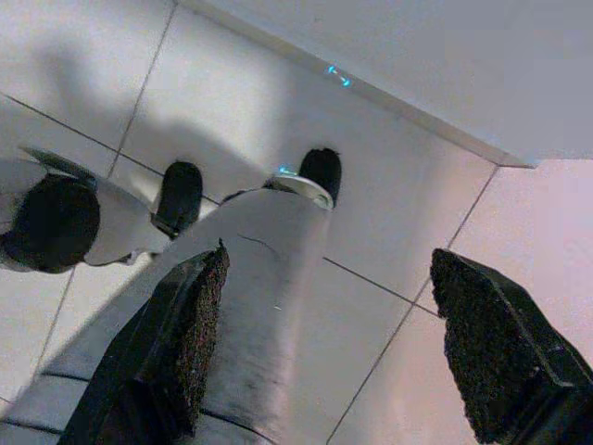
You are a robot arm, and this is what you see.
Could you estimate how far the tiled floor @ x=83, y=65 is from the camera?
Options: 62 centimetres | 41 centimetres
62 centimetres
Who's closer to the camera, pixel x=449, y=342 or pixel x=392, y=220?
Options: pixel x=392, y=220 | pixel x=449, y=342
pixel x=449, y=342
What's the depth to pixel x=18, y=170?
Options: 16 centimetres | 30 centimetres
30 centimetres
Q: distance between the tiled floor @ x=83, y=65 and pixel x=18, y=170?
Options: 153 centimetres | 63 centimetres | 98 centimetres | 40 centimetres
40 centimetres
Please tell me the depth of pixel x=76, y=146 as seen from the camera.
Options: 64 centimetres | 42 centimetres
64 centimetres
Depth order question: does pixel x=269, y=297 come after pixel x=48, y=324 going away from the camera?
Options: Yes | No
No
